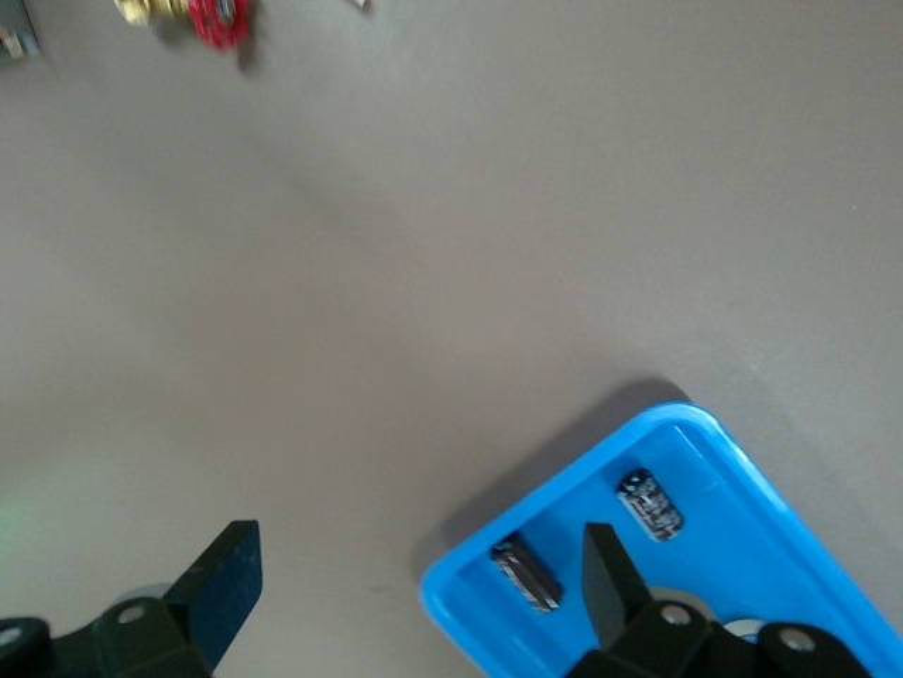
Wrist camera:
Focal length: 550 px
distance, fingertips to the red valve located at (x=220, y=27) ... 13 in
